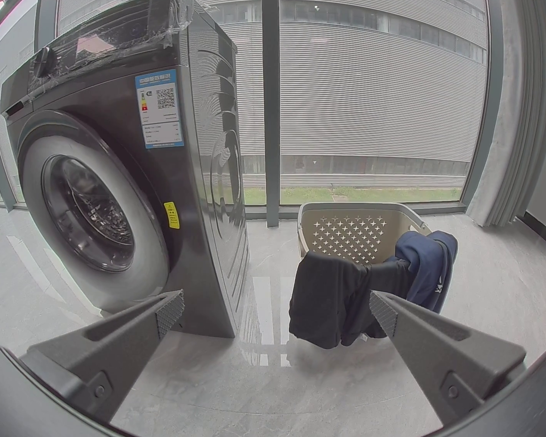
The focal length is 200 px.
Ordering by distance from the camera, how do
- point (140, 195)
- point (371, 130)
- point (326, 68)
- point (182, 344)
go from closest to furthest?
point (140, 195) → point (182, 344) → point (326, 68) → point (371, 130)

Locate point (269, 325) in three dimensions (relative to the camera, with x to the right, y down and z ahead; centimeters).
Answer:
(-1.2, 36.1, 64.5)

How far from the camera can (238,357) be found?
549 millimetres

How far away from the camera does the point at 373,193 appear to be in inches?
47.01

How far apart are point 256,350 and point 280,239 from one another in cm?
56.1

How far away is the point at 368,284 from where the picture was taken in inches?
17.16

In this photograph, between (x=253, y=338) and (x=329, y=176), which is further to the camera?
(x=329, y=176)

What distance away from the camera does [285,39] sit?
0.730 m

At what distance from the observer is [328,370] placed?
0.511 m

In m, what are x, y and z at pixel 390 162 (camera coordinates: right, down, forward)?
(0.714, -0.325, 1.079)

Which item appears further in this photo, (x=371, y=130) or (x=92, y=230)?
(x=371, y=130)

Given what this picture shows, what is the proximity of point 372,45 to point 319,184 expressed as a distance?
82.8cm

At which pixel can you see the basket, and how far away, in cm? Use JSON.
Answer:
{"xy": [355, 232], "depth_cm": 67.7}

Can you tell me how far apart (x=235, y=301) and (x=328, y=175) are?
85.1cm

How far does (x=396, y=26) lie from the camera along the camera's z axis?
2.135ft

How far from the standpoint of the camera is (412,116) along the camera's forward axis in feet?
3.024

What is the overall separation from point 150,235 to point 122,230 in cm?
26.1

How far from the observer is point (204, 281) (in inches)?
16.75
